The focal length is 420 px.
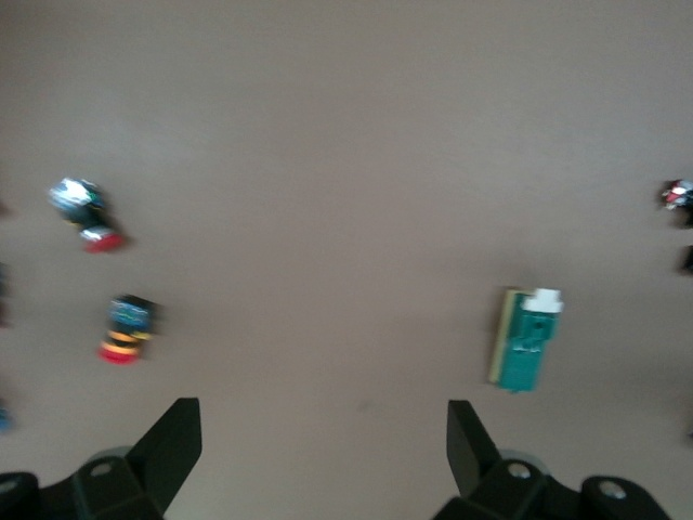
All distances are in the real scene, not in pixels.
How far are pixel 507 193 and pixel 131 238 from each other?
45.2 cm

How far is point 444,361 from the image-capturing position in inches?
21.15

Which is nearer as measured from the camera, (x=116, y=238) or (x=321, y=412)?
(x=116, y=238)

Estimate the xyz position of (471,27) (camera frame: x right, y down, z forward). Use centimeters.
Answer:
(13.9, -27.1, 47.5)

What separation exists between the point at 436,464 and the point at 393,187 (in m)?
0.37

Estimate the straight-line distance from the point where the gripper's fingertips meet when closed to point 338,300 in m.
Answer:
0.35

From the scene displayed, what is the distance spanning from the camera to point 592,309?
537mm

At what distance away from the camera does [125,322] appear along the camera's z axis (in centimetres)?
47.7

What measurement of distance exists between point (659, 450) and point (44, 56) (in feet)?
2.99

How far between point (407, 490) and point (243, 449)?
0.747 ft

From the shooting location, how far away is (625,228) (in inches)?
20.56

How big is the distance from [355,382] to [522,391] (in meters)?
0.22

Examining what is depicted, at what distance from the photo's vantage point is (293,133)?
483 mm

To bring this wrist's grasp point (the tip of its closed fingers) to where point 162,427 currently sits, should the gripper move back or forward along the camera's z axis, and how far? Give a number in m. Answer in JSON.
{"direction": "back", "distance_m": 0.037}

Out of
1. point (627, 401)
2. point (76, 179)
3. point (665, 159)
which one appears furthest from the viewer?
point (627, 401)

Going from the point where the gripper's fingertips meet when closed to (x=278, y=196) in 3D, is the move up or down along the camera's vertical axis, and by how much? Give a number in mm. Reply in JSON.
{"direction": "up", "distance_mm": 142}

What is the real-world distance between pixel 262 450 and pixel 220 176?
0.35 m

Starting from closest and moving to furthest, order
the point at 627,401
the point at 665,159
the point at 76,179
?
the point at 76,179, the point at 665,159, the point at 627,401

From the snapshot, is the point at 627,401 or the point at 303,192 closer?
the point at 303,192

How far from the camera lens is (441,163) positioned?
0.50m

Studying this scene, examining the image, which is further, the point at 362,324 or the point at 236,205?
the point at 362,324

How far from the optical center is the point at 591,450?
570 mm

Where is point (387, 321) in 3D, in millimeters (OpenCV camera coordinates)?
(46, 70, 525)

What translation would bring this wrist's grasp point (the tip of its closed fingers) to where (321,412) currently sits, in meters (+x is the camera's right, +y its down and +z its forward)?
(-0.027, 0.128, 0.375)

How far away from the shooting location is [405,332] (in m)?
0.53

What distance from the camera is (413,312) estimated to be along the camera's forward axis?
0.53 meters

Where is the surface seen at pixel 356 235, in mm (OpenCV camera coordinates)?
(8, -35, 506)
